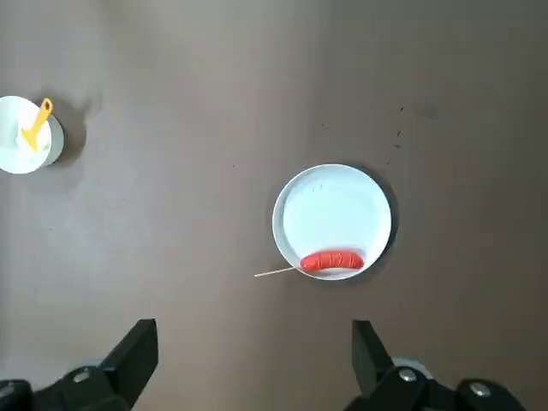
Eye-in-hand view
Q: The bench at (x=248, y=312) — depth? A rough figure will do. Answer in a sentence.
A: The camera sees the bench at (x=248, y=312) at a depth of 57 cm.
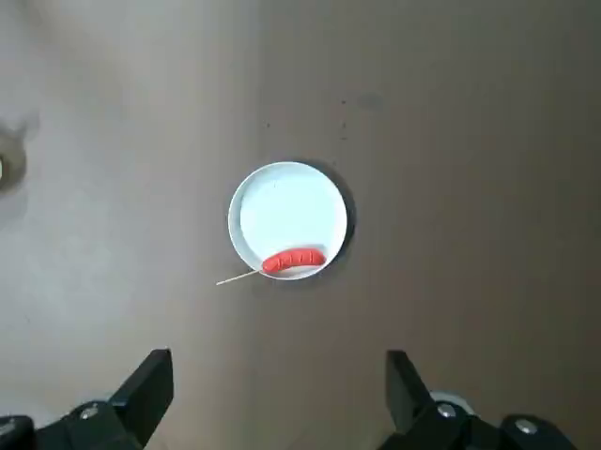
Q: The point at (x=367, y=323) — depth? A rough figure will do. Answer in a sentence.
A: The camera sees the point at (x=367, y=323) at a depth of 60 cm.
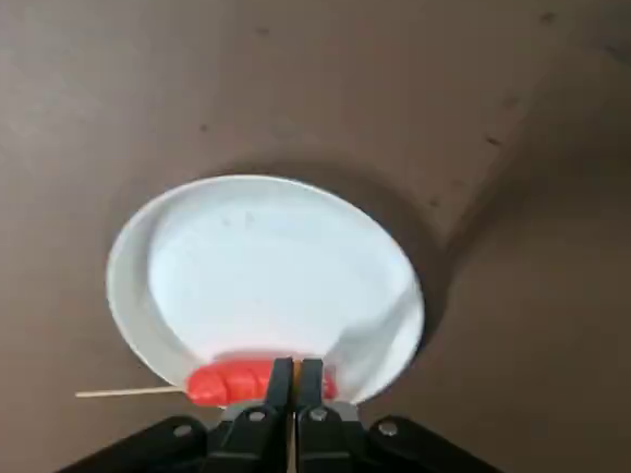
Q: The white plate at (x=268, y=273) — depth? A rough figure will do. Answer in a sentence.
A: The camera sees the white plate at (x=268, y=273) at a depth of 25 cm.
